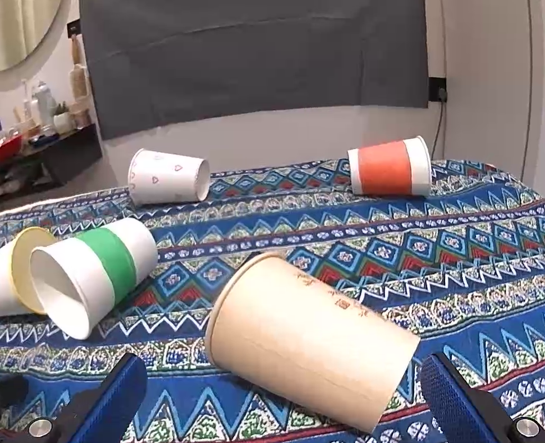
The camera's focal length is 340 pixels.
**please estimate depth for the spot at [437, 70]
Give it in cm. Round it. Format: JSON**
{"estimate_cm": 99}

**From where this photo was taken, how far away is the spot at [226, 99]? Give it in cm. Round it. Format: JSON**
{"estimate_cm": 104}

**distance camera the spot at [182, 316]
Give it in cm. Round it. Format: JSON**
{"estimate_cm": 23}

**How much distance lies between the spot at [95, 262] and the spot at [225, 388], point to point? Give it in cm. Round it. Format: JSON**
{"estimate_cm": 12}

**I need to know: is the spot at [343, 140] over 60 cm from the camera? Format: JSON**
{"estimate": true}

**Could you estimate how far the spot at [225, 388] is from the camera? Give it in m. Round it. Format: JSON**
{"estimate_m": 0.17}

